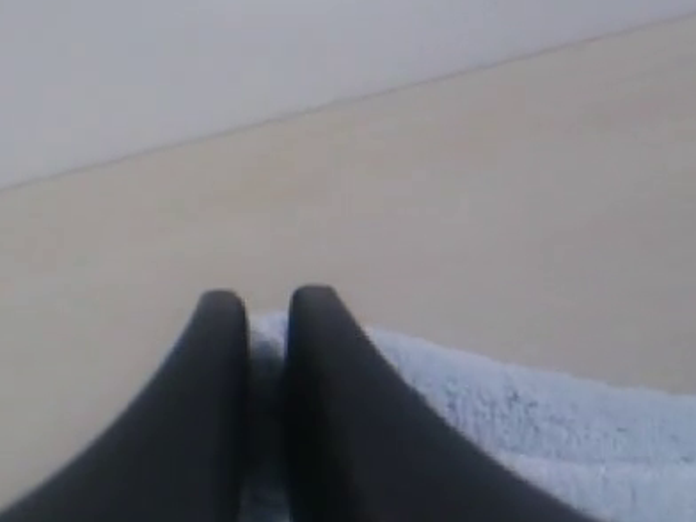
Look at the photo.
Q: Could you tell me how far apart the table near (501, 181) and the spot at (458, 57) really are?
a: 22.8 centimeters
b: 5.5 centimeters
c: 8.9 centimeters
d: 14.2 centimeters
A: d: 14.2 centimeters
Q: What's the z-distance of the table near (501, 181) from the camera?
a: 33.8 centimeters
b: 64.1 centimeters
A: b: 64.1 centimeters
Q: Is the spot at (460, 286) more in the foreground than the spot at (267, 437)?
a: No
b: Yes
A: a: No
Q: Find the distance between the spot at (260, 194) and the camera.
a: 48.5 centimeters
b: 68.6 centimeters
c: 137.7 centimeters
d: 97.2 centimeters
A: b: 68.6 centimeters
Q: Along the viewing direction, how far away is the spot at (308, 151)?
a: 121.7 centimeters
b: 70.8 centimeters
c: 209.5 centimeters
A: b: 70.8 centimeters
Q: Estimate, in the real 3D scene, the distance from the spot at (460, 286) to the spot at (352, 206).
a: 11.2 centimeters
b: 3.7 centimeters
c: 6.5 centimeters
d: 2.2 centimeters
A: a: 11.2 centimeters
